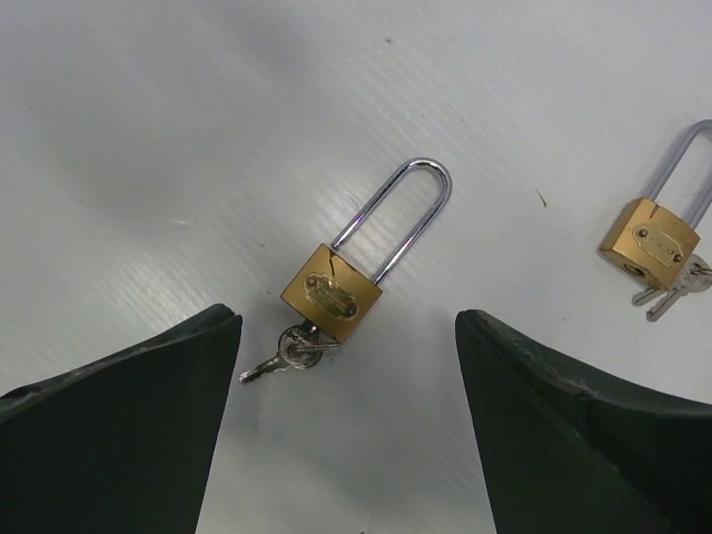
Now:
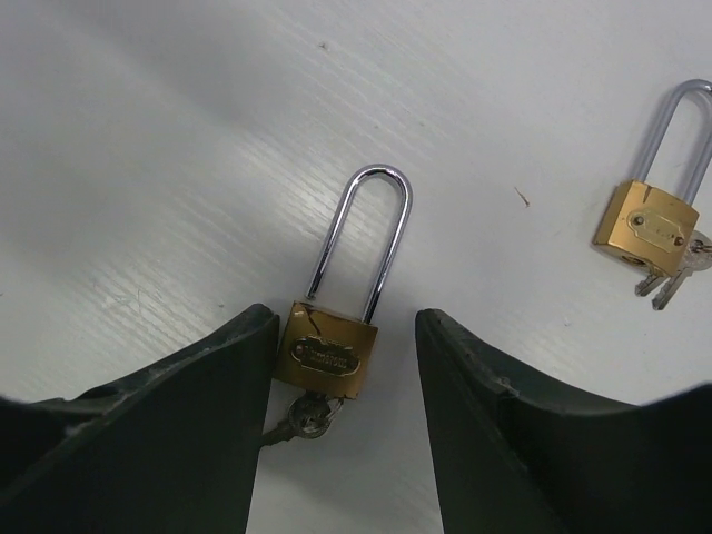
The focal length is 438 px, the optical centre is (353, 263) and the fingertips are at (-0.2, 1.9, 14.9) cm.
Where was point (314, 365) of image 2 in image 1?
[318, 299]
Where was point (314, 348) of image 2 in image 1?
[324, 286]
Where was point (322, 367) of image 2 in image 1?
[325, 304]
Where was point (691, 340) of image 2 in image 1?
[678, 355]
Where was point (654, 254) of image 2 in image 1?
[653, 265]
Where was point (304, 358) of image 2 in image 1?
[312, 290]
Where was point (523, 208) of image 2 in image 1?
[540, 208]
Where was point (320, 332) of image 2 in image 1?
[335, 274]
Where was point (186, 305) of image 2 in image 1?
[228, 244]
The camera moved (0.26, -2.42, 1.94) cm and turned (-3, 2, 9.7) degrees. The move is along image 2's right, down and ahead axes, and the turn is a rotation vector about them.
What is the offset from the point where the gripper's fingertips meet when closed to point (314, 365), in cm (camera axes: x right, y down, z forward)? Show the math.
Match in image 1: (318, 299)
Lens distortion: small
With the camera's turn undone = (318, 299) rotated by (3, -2, -9.7) degrees = (307, 283)
Parallax in y = 283 - 365 = -82 px
Pixels from centre = 283 - 263 = 20 px
Depth = (focal length · move down - pixels from centre · move ahead) / parallax = (438 · (-2.42) - 20 · 1.94) / (-82) = (-1059.96 - 38.8) / (-82) = -1098.76 / (-82) = 13.4 cm
Right of the camera = (x - centre x) · depth / focal length = (314 - 353) · 13.4 / 438 = -1.2 cm
Down from the camera = (y - centre y) · depth / focal length = (365 - 263) · 13.4 / 438 = 3.1 cm
Offset = (right, down, depth) - fingertips = (-1.2, 3.1, 13.4) - (-0.2, 1.9, 14.9) = (-1.0, 1.2, -1.5) cm
Between the fingers? yes
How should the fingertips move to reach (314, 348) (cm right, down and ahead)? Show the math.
Match in image 1: (324, 286)
Lens distortion: small
With the camera's turn undone = (324, 286) rotated by (3, -2, -9.7) degrees = (311, 269)
Parallax in y = 269 - 348 = -79 px
Pixels from centre = 269 - 263 = 6 px
Depth = (focal length · move down - pixels from centre · move ahead) / parallax = (438 · (-2.42) - 6 · 1.94) / (-79) = (-1059.96 - 11.64) / (-79) = -1071.6 / (-79) = 13.6 cm
Right of the camera = (x - centre x) · depth / focal length = (314 - 353) · 13.6 / 438 = -1.2 cm
Down from the camera = (y - centre y) · depth / focal length = (348 - 263) · 13.6 / 438 = 2.6 cm
Offset = (right, down, depth) - fingertips = (-1.2, 2.6, 13.6) - (-0.2, 1.9, 14.9) = (-1.0, 0.7, -1.3) cm
Between the fingers? yes
